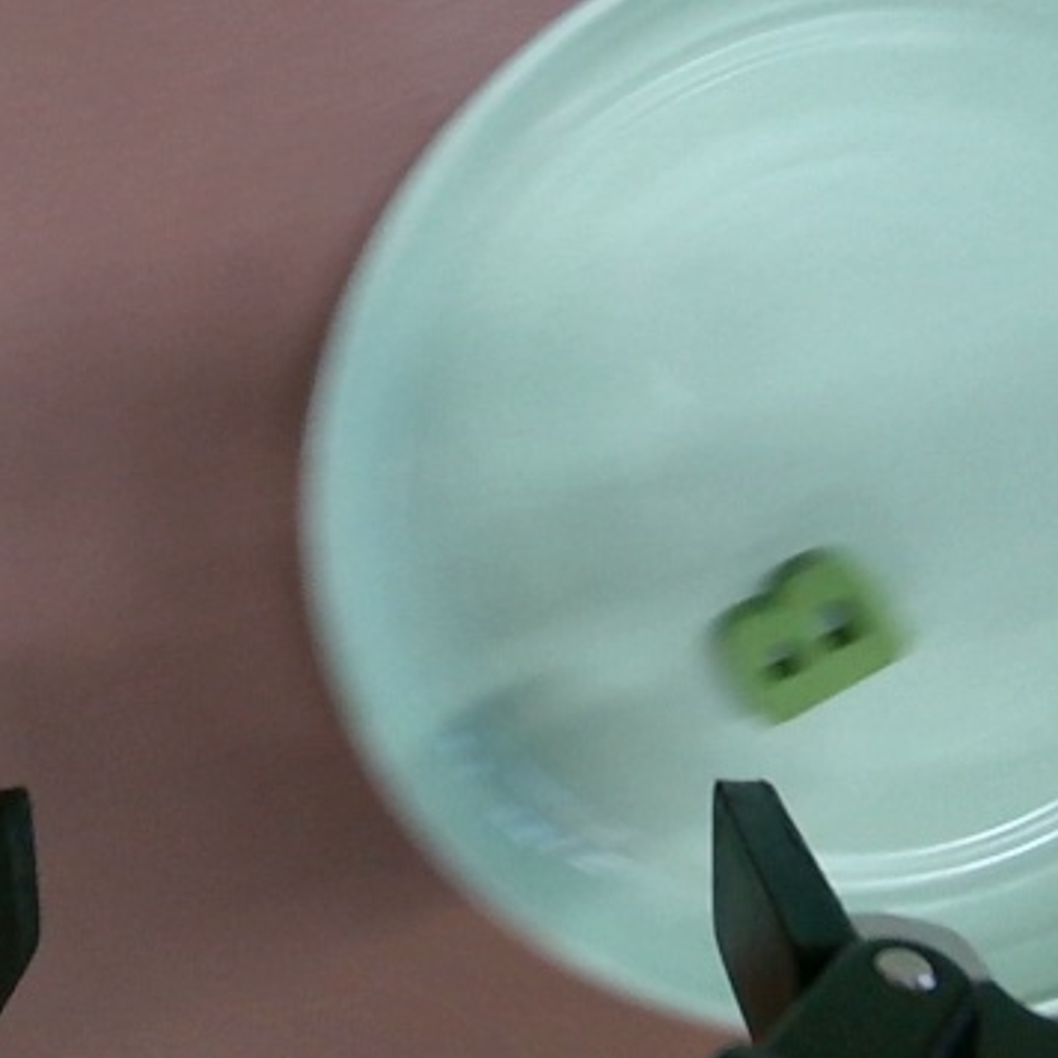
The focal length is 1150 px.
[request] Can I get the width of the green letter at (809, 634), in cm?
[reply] 3.3 centimetres
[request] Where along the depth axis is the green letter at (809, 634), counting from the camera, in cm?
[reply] 21.0 centimetres
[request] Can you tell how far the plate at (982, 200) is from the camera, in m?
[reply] 0.201 metres
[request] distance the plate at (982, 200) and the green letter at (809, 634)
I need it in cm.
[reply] 8.3 centimetres
